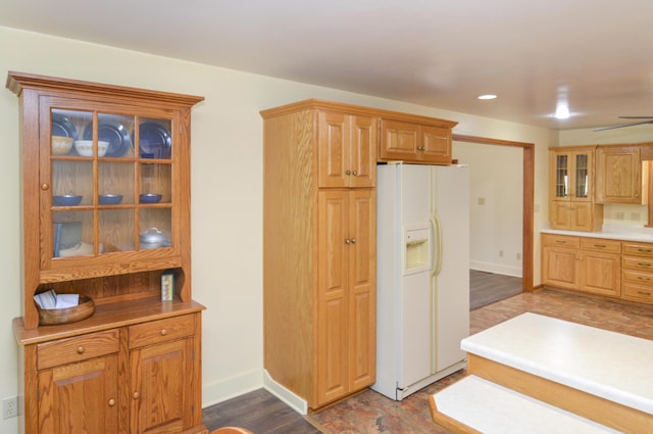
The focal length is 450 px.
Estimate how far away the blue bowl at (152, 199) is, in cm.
257.6
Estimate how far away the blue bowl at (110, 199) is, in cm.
244.1
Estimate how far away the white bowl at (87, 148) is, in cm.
233.8
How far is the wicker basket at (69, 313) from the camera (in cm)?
229.9
